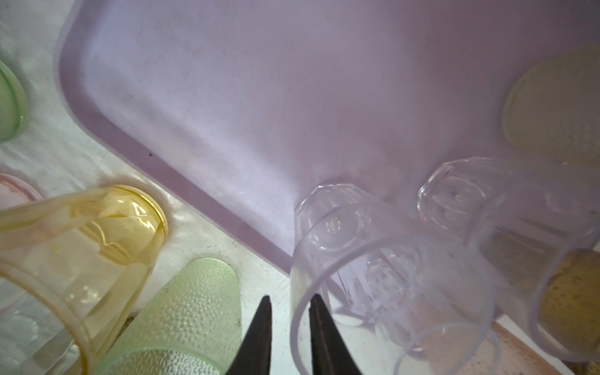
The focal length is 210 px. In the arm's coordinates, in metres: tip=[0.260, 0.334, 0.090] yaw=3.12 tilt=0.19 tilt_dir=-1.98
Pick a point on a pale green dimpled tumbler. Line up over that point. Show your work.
Pale green dimpled tumbler: at (182, 336)
Where the gripper would land: (291, 302)
Error right in the image ~ -0.055 m
Error up in the image ~ -0.022 m
Image right, in the arm's axes = (cos(yaw), sin(yaw)) = (cos(3.12), sin(3.12)) = (-1.000, 0.022)
Image up, in the arm's axes = (-sin(yaw), cos(yaw)) = (-0.022, -1.000)
Move = error right * image right + error up * image up = -0.055 * (-1.000, 0.022) + (-0.022) * (-0.022, -1.000) = (0.055, 0.021) m
New position = tip + move = (0.260, 0.334) + (0.055, 0.021) = (0.315, 0.355) m
Distance to move = sqrt(0.055**2 + 0.021**2) = 0.059 m
Lined up to begin with (within 0.02 m)? 0.059 >= 0.02, so no
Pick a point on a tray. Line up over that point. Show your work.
Tray: at (255, 100)
Where the gripper would land: (291, 302)
Error right in the image ~ -0.020 m
Error up in the image ~ 0.088 m
Image right, in the arm's axes = (cos(yaw), sin(yaw)) = (cos(3.12), sin(3.12)) = (-1.000, 0.022)
Image up, in the arm's axes = (-sin(yaw), cos(yaw)) = (-0.022, -1.000)
Move = error right * image right + error up * image up = -0.020 * (-1.000, 0.022) + 0.088 * (-0.022, -1.000) = (0.018, -0.088) m
New position = tip + move = (0.260, 0.334) + (0.018, -0.088) = (0.278, 0.246) m
Distance to move = sqrt(0.018**2 + (-0.088)**2) = 0.090 m
Lined up to begin with (within 0.02 m)? 0.090 >= 0.02, so no
